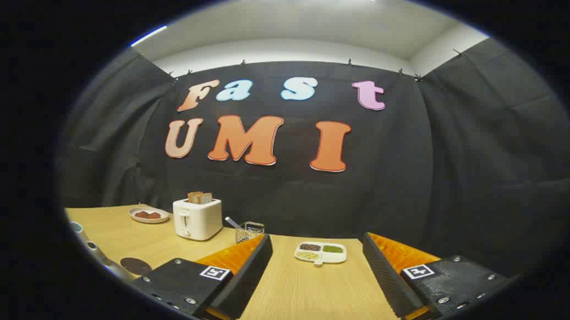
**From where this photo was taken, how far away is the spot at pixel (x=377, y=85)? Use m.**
Approx. 0.784 meters

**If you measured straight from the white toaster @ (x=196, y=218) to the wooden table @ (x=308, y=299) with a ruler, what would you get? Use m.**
Approx. 0.451 meters

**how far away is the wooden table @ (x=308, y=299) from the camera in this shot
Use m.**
Approx. 0.255 meters

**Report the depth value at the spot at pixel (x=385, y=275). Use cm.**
Approx. 7.0 centimeters

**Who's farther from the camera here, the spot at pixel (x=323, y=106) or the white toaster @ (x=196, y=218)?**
The spot at pixel (x=323, y=106)

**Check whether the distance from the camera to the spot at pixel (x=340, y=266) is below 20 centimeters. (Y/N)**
N

